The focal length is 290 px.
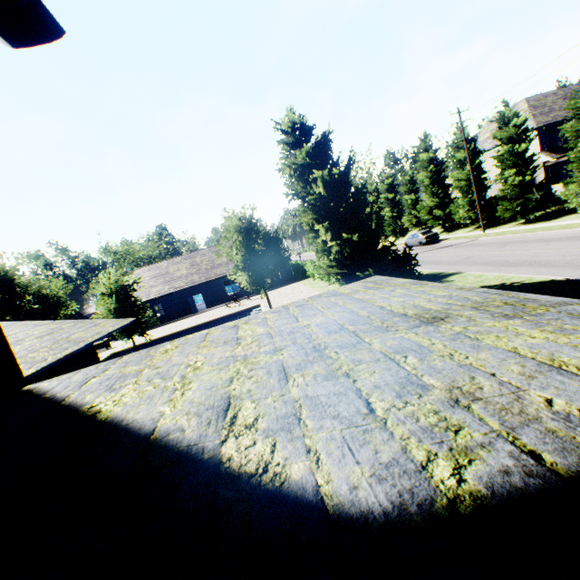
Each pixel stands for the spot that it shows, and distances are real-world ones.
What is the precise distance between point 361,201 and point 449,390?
13594 millimetres

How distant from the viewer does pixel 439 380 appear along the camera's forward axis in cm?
166

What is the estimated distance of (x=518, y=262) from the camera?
1559 cm

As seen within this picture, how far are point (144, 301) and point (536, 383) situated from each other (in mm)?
39730

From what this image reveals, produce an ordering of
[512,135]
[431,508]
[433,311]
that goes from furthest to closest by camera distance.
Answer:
[512,135], [433,311], [431,508]

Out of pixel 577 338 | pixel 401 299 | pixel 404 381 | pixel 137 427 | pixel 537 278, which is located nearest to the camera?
pixel 137 427

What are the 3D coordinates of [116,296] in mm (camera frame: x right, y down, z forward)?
(-10725, 420, 17922)

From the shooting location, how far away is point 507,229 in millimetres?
26000

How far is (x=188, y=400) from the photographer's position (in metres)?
1.74

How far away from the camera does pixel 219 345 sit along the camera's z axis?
9.32ft

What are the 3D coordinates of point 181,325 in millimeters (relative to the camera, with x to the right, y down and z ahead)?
(-11326, 3744, 30328)

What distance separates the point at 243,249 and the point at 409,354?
1672 cm

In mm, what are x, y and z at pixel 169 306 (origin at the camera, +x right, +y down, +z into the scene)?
(-15371, 2130, 36844)

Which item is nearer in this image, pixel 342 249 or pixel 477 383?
pixel 477 383

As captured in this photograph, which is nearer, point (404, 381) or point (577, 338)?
point (404, 381)

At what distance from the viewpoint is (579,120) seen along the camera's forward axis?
20469 millimetres

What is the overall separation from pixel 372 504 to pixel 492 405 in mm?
836

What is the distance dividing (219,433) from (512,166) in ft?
110

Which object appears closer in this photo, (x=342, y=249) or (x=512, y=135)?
(x=342, y=249)

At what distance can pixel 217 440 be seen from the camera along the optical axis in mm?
1312

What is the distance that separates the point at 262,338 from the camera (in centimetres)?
294

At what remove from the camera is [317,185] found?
12.9 m

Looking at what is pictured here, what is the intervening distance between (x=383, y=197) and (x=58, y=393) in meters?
50.9
